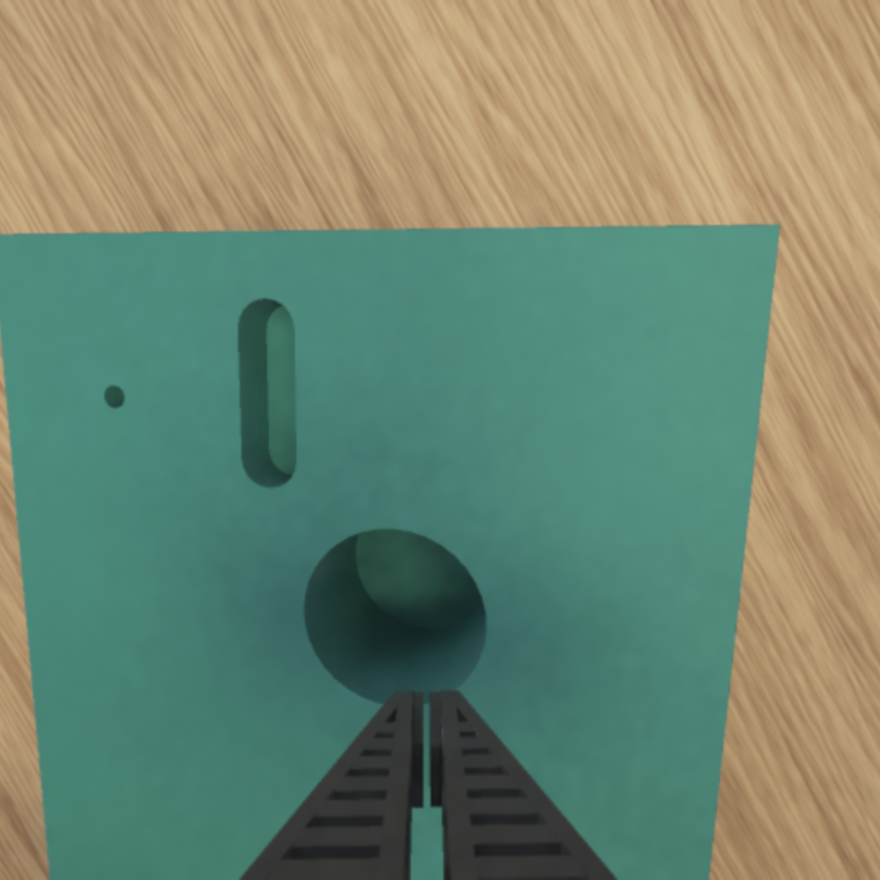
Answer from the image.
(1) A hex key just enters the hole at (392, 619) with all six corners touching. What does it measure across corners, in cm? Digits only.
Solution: 4.6
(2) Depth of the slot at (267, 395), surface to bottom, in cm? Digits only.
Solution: 1.5
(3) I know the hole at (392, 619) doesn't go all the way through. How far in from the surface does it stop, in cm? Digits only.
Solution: 4.2
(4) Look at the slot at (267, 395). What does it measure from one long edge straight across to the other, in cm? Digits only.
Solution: 1.4
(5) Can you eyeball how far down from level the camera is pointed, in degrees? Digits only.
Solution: 77
